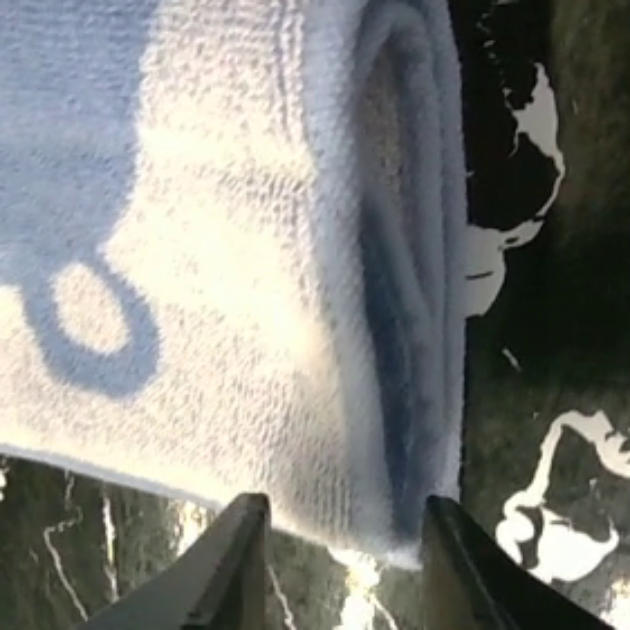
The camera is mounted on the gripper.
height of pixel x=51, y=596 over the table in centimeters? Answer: 0.0 centimetres
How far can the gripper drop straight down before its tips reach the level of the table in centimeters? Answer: 3.7 centimetres
